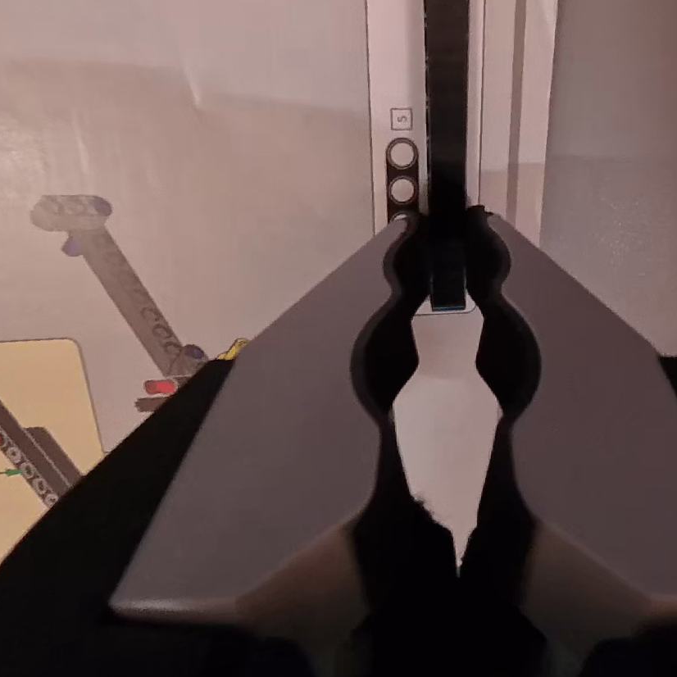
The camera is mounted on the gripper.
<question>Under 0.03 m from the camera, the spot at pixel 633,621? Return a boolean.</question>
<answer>False</answer>
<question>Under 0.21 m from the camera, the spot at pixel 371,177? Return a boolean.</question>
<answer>True</answer>
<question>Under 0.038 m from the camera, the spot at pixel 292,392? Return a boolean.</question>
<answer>False</answer>
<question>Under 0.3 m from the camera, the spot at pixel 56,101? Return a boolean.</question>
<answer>True</answer>
